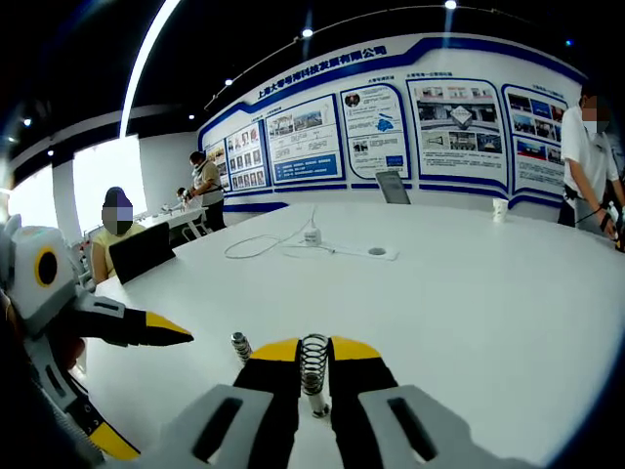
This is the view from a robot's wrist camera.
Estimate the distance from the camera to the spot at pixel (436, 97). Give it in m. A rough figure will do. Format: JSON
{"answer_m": 1.4}
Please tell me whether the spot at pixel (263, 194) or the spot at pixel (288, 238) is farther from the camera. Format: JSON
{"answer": "spot at pixel (263, 194)"}
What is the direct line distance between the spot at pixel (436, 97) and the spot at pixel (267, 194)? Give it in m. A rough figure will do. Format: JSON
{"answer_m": 2.7}
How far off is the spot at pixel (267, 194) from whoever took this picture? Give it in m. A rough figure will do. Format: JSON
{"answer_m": 3.1}
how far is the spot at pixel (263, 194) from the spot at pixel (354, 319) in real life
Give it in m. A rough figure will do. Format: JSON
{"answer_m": 3.2}
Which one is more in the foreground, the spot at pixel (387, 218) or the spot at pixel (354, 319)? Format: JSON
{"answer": "spot at pixel (354, 319)"}
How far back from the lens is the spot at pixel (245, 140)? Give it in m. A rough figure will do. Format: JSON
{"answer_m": 3.0}
